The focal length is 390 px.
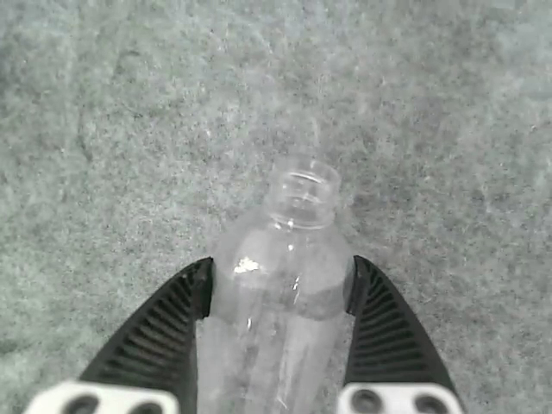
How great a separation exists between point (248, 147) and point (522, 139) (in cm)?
11.5

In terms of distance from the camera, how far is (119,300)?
0.16 m

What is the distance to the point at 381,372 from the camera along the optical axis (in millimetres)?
83

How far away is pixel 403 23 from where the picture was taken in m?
0.16

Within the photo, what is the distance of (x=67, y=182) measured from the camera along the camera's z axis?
16.2 cm

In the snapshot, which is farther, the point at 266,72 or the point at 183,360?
the point at 266,72

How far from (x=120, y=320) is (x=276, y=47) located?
0.13m

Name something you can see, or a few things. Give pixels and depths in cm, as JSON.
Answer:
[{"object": "uncapped bottle", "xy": [278, 337], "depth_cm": 14.9}]

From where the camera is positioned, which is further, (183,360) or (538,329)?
(538,329)

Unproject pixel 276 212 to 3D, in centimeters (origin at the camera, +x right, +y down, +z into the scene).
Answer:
(0.2, 0.3, 15.2)

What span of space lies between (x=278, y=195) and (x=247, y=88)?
4.7 centimetres

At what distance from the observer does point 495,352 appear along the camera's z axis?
16.6 centimetres

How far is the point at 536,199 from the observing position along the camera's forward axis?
166 mm

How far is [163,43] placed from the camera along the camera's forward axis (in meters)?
0.16

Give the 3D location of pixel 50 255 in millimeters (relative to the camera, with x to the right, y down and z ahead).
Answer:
(-92, 21, 163)

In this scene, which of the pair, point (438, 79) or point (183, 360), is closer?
point (183, 360)

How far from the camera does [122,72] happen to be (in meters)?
0.16

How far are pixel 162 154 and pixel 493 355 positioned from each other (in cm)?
16.4
